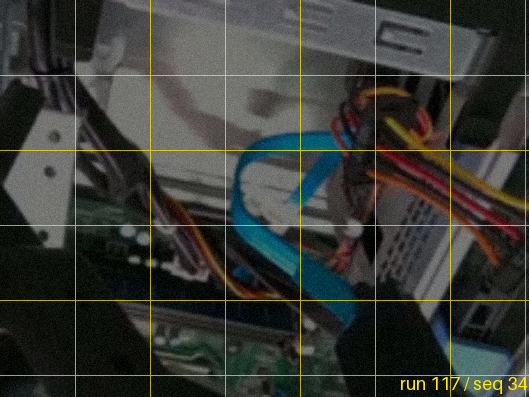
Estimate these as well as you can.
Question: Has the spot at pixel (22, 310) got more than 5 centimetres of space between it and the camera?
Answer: yes

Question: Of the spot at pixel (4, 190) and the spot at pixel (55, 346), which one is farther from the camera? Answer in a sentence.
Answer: Of the two, the spot at pixel (55, 346) and the spot at pixel (4, 190), the farther is the spot at pixel (4, 190).

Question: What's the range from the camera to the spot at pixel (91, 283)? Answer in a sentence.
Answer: The z-distance from the camera to the spot at pixel (91, 283) is 8.5 centimetres.

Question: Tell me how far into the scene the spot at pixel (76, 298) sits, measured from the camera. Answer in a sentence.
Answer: In this image, the depth of the spot at pixel (76, 298) is roughly 8.3 centimetres.

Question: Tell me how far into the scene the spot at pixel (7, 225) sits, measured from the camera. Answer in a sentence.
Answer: Relative to the camera, the spot at pixel (7, 225) sits at a depth of 9.2 centimetres.

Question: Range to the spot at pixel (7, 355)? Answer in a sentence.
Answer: The distance from the camera to the spot at pixel (7, 355) is 8.4 centimetres.

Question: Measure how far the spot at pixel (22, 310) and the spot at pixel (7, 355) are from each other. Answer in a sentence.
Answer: The distance separating the spot at pixel (22, 310) and the spot at pixel (7, 355) is roughly 1.1 centimetres.

